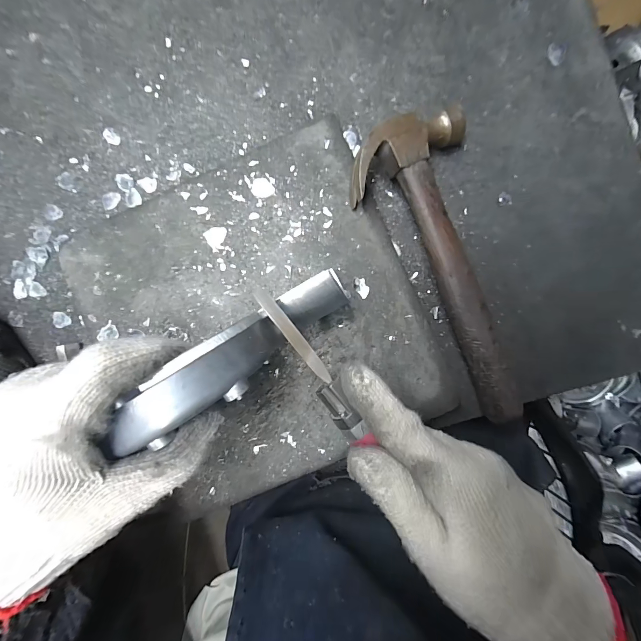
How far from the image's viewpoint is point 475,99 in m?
0.326

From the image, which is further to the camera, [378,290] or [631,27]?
[631,27]

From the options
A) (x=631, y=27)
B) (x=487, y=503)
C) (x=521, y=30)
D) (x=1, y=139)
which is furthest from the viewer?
(x=631, y=27)

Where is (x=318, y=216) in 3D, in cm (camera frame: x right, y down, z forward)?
(-0.2, -9.6, 30.4)

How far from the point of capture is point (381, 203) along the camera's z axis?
1.088 feet

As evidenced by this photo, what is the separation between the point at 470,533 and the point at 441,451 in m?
0.040

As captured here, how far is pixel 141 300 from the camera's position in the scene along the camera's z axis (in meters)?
0.316

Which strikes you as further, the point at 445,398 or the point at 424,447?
the point at 445,398

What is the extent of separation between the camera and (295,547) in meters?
0.256

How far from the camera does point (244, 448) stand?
309 mm

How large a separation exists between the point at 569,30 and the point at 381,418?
1.358ft

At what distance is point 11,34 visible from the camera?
349mm

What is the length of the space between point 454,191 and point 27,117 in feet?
1.501

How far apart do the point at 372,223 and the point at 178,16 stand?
302 mm

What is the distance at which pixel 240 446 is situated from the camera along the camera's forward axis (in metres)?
0.309

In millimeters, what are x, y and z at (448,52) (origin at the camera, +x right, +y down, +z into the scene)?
(127, -267, 327)

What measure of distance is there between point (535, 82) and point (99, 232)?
453 millimetres

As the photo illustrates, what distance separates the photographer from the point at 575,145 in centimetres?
32.2

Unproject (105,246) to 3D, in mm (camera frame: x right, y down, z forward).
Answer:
(-206, -71, 315)

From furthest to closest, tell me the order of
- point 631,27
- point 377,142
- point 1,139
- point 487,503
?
point 631,27
point 1,139
point 377,142
point 487,503

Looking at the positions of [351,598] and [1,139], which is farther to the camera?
[1,139]

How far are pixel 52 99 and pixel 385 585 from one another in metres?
0.543

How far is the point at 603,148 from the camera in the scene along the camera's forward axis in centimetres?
32.1
